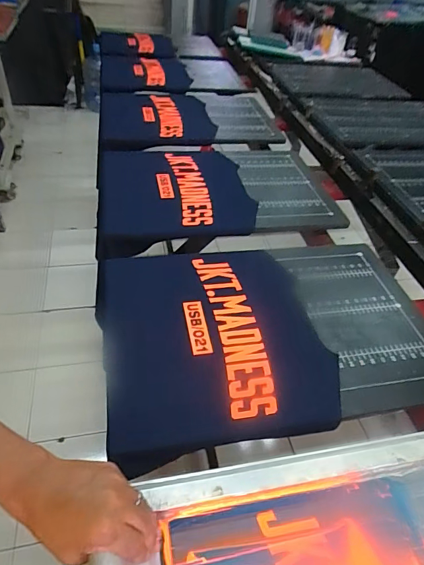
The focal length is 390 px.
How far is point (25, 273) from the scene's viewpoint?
5.762 feet

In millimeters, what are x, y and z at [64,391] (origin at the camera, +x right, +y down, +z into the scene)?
(-546, 402, 1423)

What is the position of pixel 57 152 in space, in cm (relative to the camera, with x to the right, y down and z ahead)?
(-97.5, -82.4, 242.7)

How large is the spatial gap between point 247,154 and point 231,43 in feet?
3.09

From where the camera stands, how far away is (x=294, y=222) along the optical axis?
37.31 inches

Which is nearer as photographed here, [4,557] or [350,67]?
[4,557]

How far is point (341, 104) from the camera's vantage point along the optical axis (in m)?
1.46

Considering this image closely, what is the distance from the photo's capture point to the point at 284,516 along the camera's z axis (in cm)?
47.8

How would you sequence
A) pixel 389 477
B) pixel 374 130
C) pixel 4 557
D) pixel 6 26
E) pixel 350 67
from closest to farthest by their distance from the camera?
1. pixel 389 477
2. pixel 4 557
3. pixel 374 130
4. pixel 6 26
5. pixel 350 67

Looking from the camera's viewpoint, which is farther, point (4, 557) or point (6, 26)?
point (6, 26)

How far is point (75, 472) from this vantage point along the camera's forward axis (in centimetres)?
36.2

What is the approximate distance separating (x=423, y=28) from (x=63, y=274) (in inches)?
95.05

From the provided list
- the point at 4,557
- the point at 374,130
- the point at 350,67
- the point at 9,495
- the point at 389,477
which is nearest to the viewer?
the point at 9,495

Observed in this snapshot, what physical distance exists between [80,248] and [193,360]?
144.3 centimetres

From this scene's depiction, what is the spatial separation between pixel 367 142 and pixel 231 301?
3.207ft

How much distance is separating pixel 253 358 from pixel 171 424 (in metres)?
0.17

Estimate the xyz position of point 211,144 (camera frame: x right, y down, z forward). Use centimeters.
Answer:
(-0.3, -41.7, 116.5)

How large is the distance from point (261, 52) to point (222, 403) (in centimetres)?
183.3

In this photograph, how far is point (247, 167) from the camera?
1079mm

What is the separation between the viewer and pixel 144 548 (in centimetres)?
36.2

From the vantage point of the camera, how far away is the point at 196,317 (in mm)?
689

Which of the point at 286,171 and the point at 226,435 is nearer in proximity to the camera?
the point at 226,435

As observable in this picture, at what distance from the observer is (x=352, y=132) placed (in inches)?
53.78
